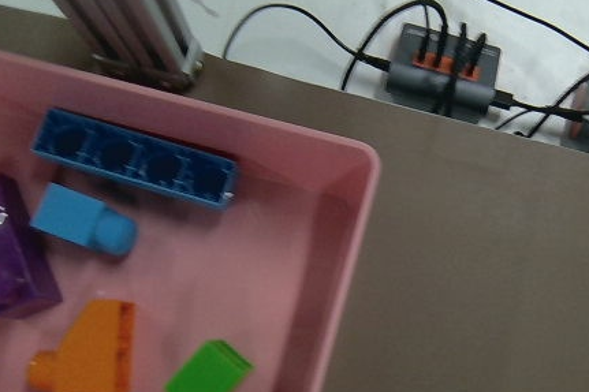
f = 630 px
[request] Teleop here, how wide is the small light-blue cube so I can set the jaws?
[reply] Just about 3.1 centimeters.
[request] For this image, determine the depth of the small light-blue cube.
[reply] I'd estimate 41.0 centimeters.
